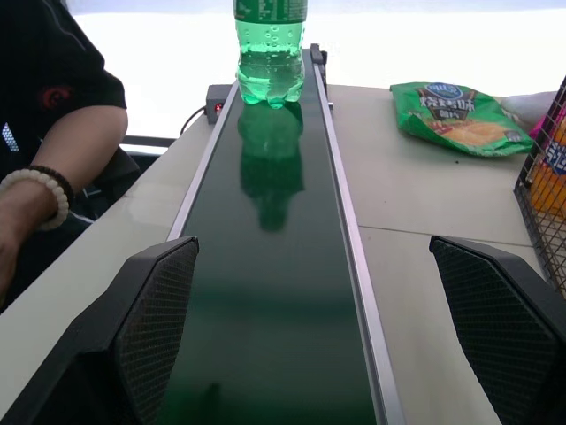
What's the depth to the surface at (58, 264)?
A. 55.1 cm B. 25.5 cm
B
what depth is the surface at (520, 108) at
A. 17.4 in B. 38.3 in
A
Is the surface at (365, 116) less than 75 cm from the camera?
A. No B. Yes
B
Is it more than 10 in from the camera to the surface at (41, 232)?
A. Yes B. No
A
